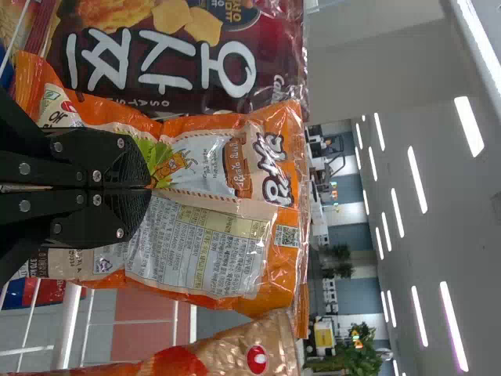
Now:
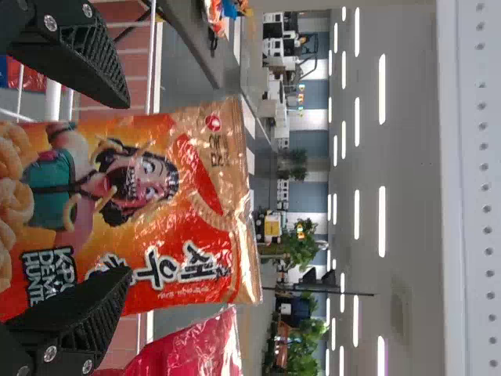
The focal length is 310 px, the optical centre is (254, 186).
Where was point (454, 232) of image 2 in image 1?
out of view
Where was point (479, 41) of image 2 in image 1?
out of view
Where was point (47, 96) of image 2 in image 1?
[63, 316]
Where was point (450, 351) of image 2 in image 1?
out of view
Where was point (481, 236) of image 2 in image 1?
out of view
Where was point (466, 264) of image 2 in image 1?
out of view
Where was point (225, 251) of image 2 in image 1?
out of view
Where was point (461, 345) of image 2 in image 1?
out of view
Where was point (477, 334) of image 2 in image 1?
out of view
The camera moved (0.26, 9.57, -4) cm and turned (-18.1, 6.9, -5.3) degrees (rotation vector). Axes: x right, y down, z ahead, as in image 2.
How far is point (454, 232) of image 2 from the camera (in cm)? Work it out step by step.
In image 1: out of view, so can't triangulate
Depth ≈ 23.1 cm
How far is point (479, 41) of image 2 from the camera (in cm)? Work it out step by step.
In image 1: out of view, so can't triangulate
Depth ≈ 24.0 cm
